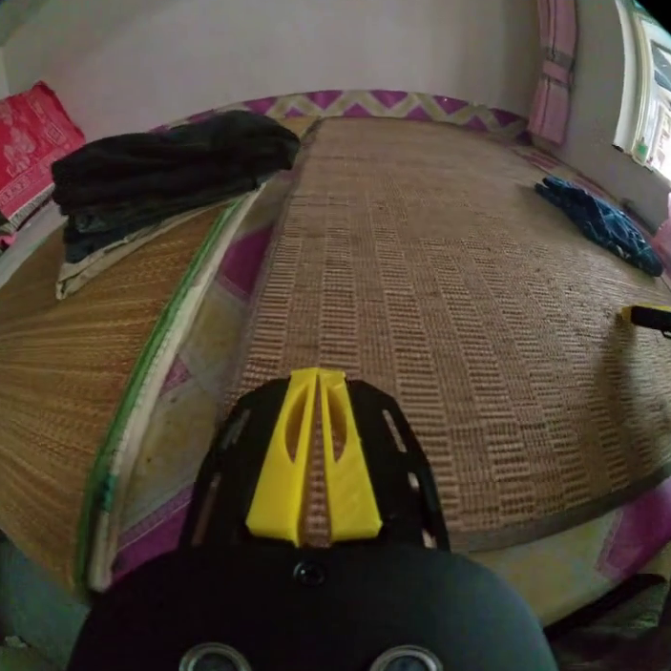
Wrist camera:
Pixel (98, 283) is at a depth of 355mm.
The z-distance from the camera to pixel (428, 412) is 217mm.
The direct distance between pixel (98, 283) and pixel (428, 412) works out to 532mm.
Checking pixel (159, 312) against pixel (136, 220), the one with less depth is pixel (159, 312).
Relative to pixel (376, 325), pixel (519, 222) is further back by 183mm.
